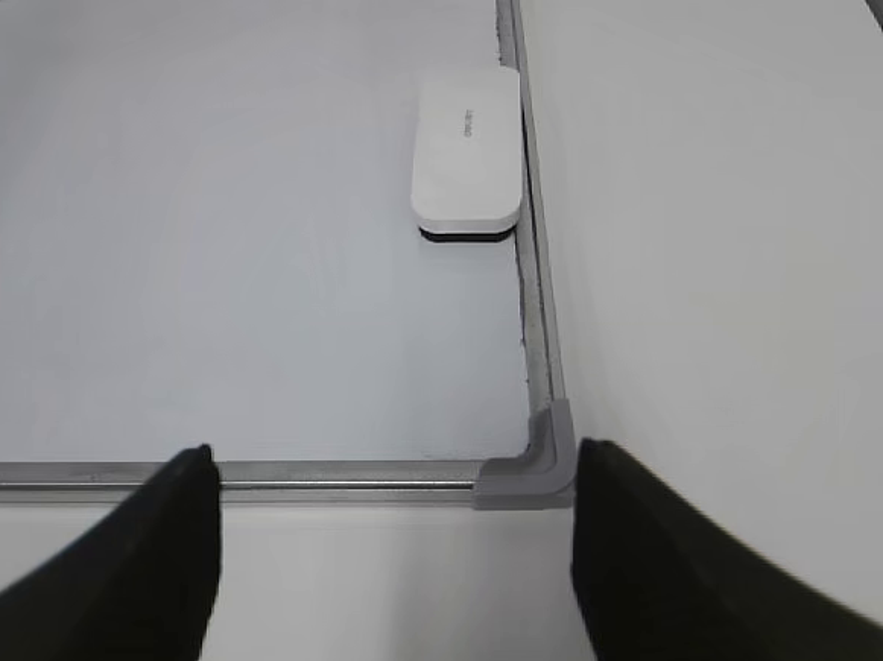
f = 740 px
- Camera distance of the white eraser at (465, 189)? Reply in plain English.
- The white eraser at (465, 189) is at a depth of 17 inches.
